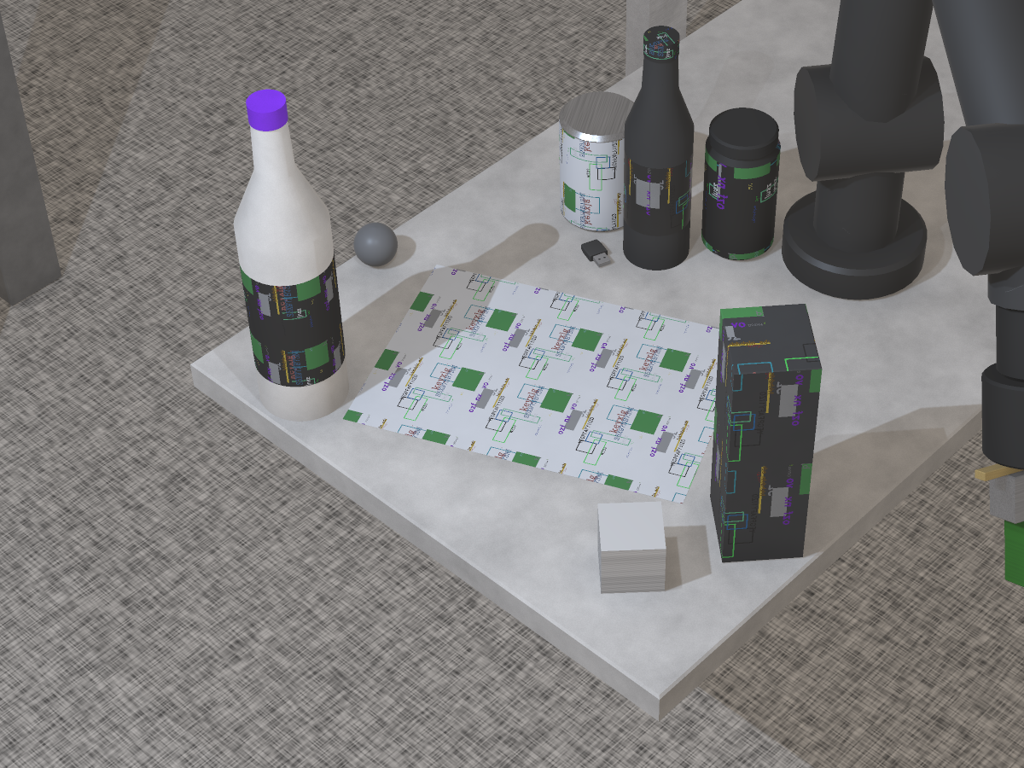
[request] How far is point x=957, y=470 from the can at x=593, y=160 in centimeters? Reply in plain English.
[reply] distance from point x=957, y=470 to the can at x=593, y=160 is roughly 112 centimetres
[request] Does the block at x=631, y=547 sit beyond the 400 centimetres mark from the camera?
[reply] Nope.
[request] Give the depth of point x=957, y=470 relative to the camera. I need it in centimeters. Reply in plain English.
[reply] The range from the camera to point x=957, y=470 is 280 centimetres.
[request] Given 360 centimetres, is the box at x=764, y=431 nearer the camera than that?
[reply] Yep.
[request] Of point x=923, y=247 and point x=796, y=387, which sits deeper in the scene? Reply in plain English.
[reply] Comparing how far point x=923, y=247 and point x=796, y=387 are from the camera, the farther is point x=923, y=247.
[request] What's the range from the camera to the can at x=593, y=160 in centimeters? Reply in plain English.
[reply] The camera is separated from the can at x=593, y=160 by 186 centimetres.
